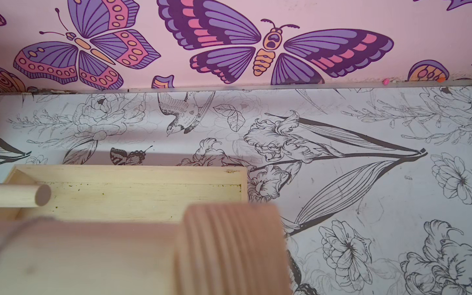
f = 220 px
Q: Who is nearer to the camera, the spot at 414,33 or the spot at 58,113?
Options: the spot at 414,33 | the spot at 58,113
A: the spot at 414,33
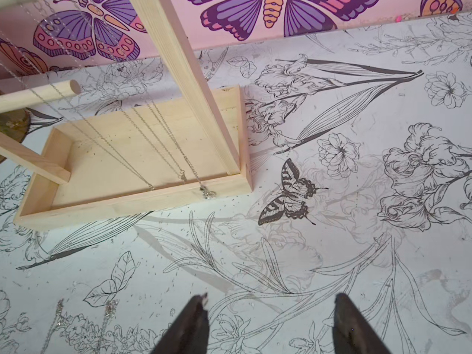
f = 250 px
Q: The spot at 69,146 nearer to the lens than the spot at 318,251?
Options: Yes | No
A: No
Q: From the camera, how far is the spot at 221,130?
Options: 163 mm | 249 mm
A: 249 mm
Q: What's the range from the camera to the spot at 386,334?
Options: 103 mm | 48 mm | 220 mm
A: 220 mm
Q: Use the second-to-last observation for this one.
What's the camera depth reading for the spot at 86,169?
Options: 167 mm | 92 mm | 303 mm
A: 303 mm
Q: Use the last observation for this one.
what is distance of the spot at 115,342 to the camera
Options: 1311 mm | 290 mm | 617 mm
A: 290 mm
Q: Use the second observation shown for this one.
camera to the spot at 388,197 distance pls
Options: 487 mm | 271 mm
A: 271 mm
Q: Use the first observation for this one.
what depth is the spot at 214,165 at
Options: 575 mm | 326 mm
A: 326 mm
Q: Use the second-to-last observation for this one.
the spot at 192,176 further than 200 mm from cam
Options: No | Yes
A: Yes
